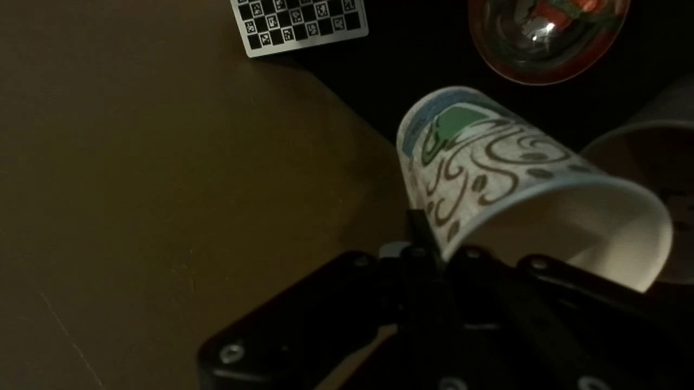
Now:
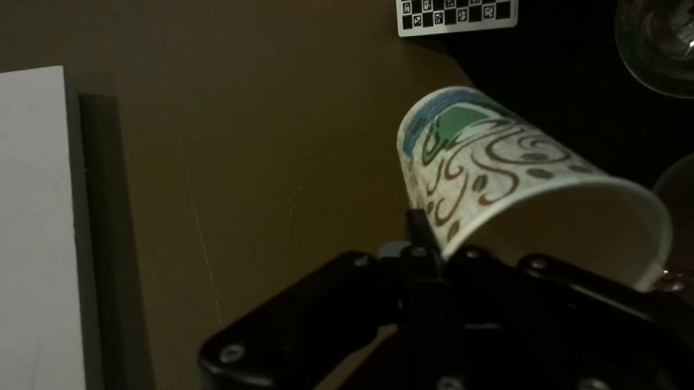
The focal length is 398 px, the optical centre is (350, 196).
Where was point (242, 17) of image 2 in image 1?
[49, 59]
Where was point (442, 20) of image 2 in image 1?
[292, 36]
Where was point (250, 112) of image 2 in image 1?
[99, 175]
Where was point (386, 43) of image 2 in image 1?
[236, 65]
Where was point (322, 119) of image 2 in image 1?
[194, 164]
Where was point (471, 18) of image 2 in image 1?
[323, 31]
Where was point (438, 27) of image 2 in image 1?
[290, 44]
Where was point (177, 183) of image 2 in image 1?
[21, 295]
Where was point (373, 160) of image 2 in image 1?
[265, 196]
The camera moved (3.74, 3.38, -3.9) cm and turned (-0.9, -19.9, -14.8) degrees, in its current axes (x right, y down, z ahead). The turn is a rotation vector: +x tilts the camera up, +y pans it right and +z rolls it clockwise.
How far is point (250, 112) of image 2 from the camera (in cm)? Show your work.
Same point in image 1: (99, 175)
Lens distortion: small
Without the rotation = (99, 175) rotated by (0.9, 19.9, 14.8) degrees = (273, 133)
Disparity in x = 273 − 250 = 23 px
Pixels from centre = 273 − 350 = -77 px
Depth = (focal length × move right − pixels from centre × move ahead) ÷ disparity = (398 × 3.74 − (-77) × (-3.9)) ÷ 23 = (1488.52 − 300.3) ÷ 23 = 1188.22 ÷ 23 = 51.7 cm
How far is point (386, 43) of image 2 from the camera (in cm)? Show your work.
Same point in image 1: (236, 65)
Lens distortion: small
Without the rotation = (236, 65) rotated by (0.9, 19.9, 14.8) degrees = (413, 54)
Disparity in x = 413 − 386 = 27 px
Pixels from centre = 413 − 350 = 63 px
Depth = (focal length × move right − pixels from centre × move ahead) ÷ disparity = (398 × 3.74 − 63 × (-3.9)) ÷ 27 = (1488.52 − (-245.7)) ÷ 27 = 1734.22 ÷ 27 = 64.2 cm
